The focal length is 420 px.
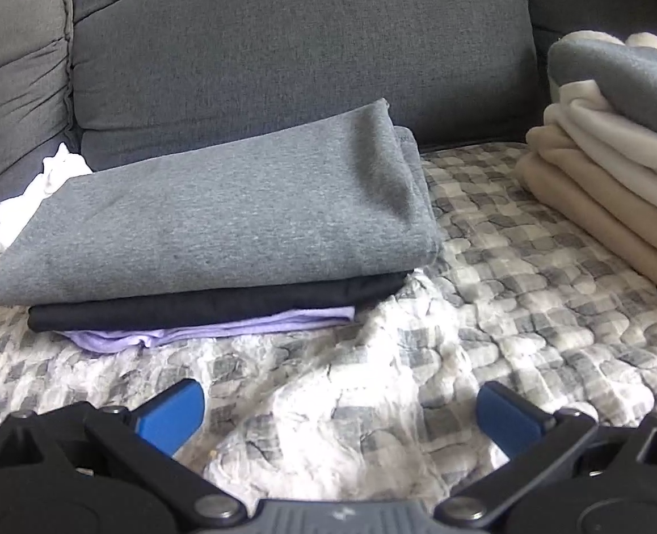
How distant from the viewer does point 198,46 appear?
37.5cm

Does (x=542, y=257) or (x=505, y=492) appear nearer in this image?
(x=505, y=492)

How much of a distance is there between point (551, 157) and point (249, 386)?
9.62 inches

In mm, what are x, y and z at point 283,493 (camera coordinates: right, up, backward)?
(-15, -75, -124)

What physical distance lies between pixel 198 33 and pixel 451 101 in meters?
0.266

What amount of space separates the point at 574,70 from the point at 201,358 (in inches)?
11.92

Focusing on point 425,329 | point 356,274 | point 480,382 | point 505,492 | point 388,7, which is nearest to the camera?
point 505,492

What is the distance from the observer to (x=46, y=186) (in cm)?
43.6

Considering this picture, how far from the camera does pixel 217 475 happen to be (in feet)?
0.415

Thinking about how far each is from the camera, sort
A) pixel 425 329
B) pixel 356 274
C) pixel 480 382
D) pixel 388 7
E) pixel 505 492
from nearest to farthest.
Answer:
1. pixel 505 492
2. pixel 480 382
3. pixel 425 329
4. pixel 356 274
5. pixel 388 7

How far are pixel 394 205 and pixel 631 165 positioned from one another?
145 mm

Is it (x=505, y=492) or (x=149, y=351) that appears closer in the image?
(x=505, y=492)

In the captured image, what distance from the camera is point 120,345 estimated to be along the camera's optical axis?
0.224 meters

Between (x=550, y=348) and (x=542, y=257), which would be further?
(x=542, y=257)

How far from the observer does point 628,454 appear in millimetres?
60

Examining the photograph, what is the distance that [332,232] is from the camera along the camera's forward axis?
7.95 inches

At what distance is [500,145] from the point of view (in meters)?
0.387

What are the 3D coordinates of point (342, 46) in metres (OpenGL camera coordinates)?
(0.012, 0.209, -0.360)

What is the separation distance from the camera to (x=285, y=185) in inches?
9.38

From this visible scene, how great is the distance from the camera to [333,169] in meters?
0.252

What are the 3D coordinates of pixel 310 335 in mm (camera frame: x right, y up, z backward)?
(-9, -35, -214)

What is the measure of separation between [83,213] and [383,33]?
1.003ft

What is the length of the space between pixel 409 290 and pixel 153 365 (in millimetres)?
142
